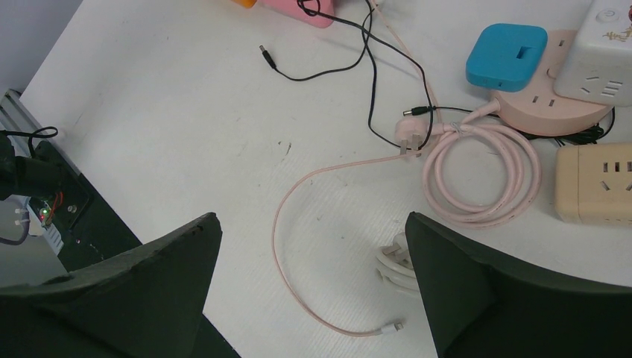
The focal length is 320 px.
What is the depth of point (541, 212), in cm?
29.8
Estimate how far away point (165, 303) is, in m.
0.095
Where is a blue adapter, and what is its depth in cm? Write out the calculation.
Pixel: (510, 46)
Opposite edges: (499, 89), (512, 24)
Span in the image = √((512 - 499)² + (89 - 24)²) = 66 px
Actual span ≈ 6.3 cm
Distance = focal length × actual span / span in the image = 320 × 6.3 / 66 = 30.5 cm
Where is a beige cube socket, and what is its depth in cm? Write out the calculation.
Pixel: (593, 171)
Opposite edges: (593, 145), (593, 224)
Span in the image = 224 - 145 = 79 px
Actual span ≈ 6.1 cm
Distance = focal length × actual span / span in the image = 320 × 6.1 / 79 = 24.7 cm
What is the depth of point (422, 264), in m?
0.130
